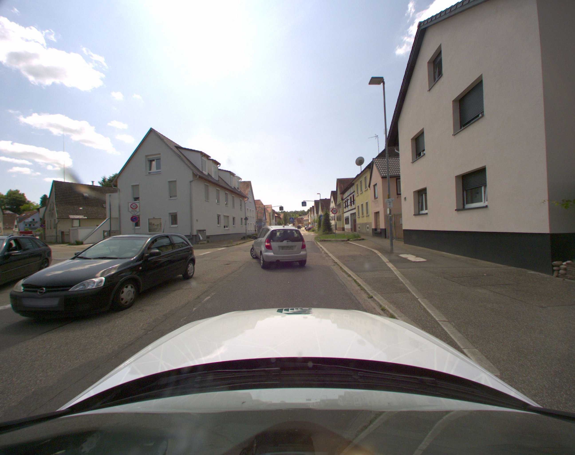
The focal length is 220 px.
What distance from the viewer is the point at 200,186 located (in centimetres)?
2147

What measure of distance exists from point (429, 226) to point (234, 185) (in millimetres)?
28028

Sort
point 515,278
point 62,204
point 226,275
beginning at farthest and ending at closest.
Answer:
point 62,204 → point 226,275 → point 515,278

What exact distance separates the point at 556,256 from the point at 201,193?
22.8 metres

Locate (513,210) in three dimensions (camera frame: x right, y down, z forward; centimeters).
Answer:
(598, -43, 580)

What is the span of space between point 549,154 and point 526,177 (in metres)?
0.60

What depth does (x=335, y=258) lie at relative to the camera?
1009cm

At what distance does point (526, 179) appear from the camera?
541 cm

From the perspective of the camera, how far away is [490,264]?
638 cm

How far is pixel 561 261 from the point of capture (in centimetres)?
474

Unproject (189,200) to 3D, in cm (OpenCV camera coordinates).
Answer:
(-954, -238, 2004)

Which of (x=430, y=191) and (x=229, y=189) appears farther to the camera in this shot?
(x=229, y=189)

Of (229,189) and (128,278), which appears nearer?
(128,278)

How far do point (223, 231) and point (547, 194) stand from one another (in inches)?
1023

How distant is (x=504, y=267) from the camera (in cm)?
580

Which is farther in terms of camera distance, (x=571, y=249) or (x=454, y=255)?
(x=454, y=255)

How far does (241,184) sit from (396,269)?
120ft

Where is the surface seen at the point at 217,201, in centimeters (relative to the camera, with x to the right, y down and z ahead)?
(-889, -294, 2579)

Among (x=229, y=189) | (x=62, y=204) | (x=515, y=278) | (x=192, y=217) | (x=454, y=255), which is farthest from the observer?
(x=62, y=204)

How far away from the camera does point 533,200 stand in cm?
525

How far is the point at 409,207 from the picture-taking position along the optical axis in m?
12.2

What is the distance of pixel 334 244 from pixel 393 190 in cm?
711

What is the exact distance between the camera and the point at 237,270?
7671 millimetres
